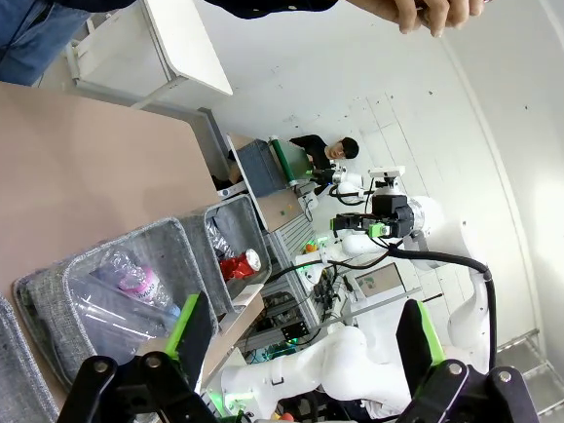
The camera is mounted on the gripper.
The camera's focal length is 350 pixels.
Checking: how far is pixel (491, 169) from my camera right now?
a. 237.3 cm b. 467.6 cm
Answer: a
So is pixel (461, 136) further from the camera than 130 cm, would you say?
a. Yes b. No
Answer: a
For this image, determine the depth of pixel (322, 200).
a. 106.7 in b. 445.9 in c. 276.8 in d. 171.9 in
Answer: a
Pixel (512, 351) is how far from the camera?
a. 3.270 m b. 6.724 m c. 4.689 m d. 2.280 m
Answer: d
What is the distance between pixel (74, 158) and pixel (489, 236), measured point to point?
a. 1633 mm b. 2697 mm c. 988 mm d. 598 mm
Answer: b
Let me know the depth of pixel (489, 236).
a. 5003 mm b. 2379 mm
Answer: b
